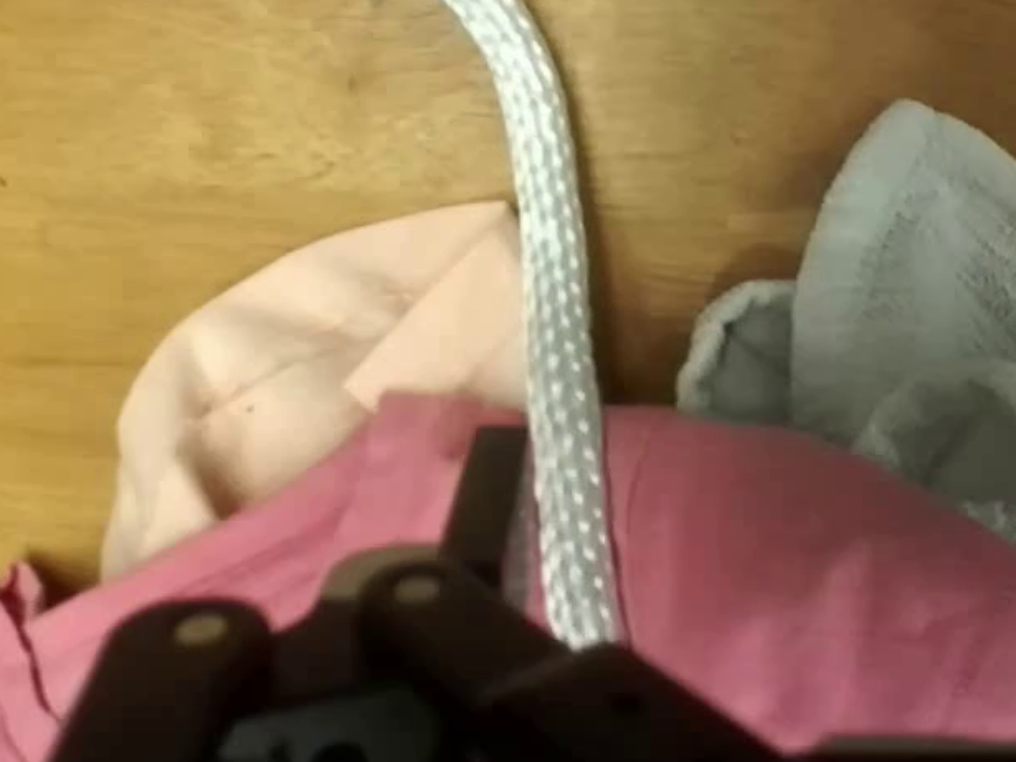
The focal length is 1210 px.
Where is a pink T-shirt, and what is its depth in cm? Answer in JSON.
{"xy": [841, 612], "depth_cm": 20.5}
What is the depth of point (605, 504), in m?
0.227
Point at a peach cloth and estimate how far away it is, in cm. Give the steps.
Location: (379, 314)
Edges: (119, 448), (521, 283)
Size in pixels = sqrt((521 - 119)^2 + (448 - 283)^2) = 435 px
True size ≈ 9.4 cm
Depth = focal length * true size / size in pixels = 1210 * 9.4 / 435 = 26.1 cm
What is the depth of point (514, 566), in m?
0.134
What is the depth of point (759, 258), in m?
0.271
